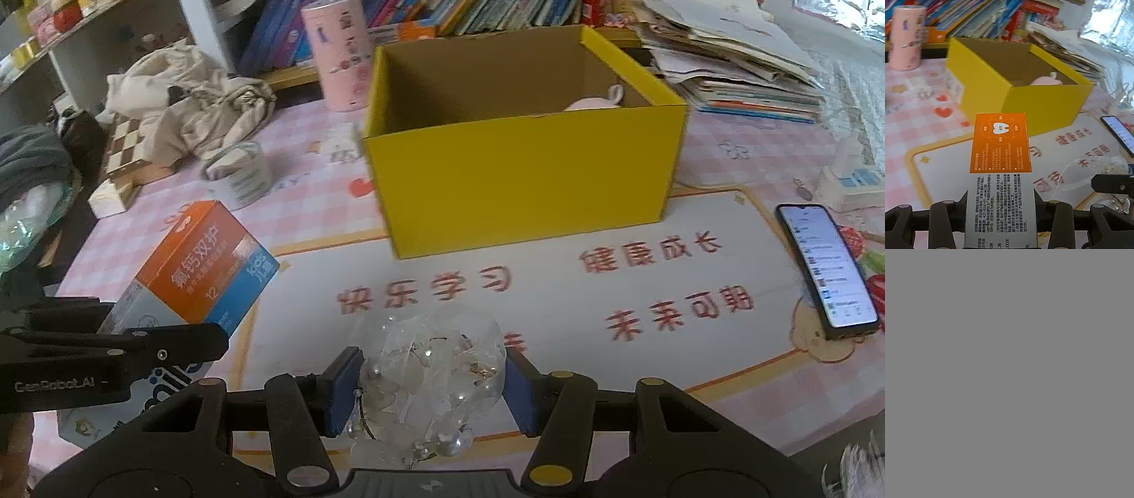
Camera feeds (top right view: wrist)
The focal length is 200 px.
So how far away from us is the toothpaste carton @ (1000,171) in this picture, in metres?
0.117 metres
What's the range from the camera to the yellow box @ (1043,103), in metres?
0.344 metres
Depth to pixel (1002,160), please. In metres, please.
0.123 metres
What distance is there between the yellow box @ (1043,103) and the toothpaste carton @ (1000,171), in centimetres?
24.4 centimetres
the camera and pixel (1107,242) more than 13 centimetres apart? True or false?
false
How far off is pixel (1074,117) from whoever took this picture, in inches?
18.6 inches
